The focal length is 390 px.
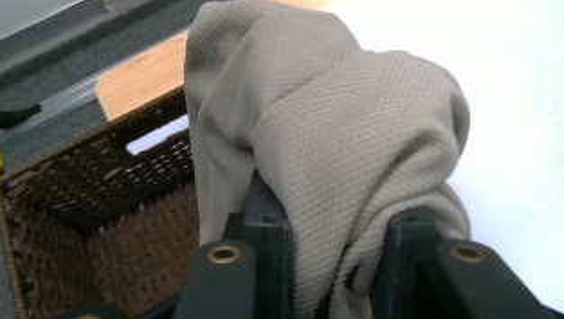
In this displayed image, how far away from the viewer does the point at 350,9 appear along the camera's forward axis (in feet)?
1.600

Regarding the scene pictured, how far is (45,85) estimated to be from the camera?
4.189 ft

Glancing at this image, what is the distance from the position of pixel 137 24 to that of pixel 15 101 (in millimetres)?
470

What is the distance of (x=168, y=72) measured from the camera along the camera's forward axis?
491 mm

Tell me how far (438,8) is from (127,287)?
46.3 cm

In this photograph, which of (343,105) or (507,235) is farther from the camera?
(507,235)

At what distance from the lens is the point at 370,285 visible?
8.6 cm

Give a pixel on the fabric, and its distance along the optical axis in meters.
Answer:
[323, 143], 0.082 meters

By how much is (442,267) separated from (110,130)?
0.934 feet

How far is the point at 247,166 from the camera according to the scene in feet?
0.403

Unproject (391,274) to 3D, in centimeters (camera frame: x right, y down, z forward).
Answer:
(2.2, 2.3, 7.8)

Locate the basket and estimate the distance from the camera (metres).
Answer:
(116, 215), 0.383 metres

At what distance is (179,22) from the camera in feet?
4.415

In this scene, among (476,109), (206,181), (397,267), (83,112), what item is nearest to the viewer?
(397,267)

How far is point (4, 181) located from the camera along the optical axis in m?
0.285

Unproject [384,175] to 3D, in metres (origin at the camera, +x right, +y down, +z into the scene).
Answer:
(0.021, 0.003, 0.082)

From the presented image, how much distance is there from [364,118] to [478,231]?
1.078ft

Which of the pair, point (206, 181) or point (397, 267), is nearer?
point (397, 267)

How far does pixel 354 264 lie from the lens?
0.267ft
